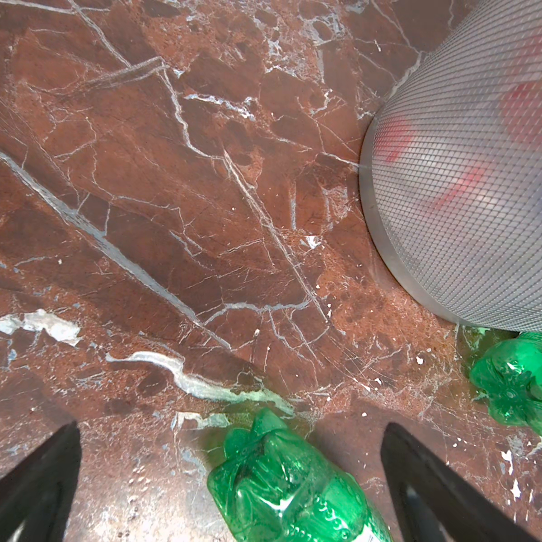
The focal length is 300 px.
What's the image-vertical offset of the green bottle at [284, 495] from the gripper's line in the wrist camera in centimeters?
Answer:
down: 7.0 cm
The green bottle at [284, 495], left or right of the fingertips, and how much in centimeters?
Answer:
right: 2.7 cm
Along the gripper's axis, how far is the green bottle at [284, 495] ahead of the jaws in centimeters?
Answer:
2.4 cm
